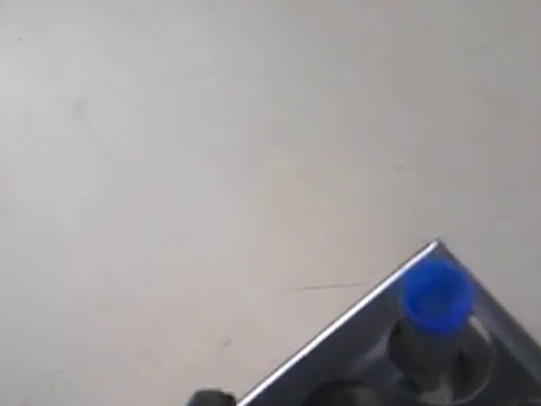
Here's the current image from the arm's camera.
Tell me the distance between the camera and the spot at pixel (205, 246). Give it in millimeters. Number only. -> 253
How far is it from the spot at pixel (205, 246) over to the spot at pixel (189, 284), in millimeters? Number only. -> 13
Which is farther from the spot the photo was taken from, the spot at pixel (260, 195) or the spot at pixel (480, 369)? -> spot at pixel (260, 195)
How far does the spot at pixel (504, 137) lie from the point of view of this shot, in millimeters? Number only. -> 249
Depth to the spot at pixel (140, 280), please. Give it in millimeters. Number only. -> 254
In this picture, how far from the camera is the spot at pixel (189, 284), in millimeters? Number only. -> 251
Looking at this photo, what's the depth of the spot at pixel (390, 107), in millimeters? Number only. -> 257
